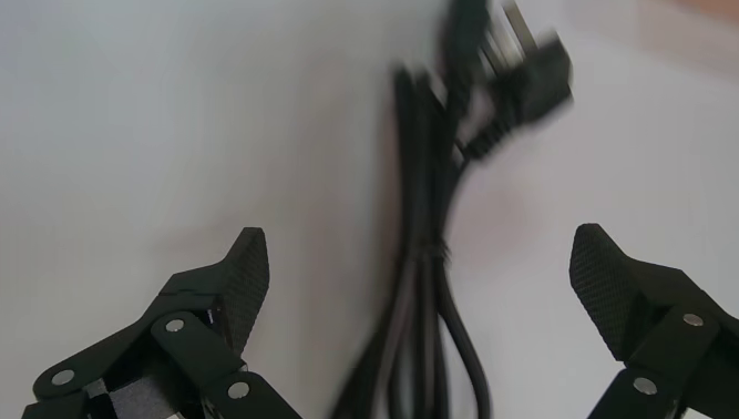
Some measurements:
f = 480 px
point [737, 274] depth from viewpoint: 25.4 cm
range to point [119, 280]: 16.7 cm
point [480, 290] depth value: 20.7 cm
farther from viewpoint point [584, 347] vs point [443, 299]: point [584, 347]
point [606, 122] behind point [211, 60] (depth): 5.3 cm
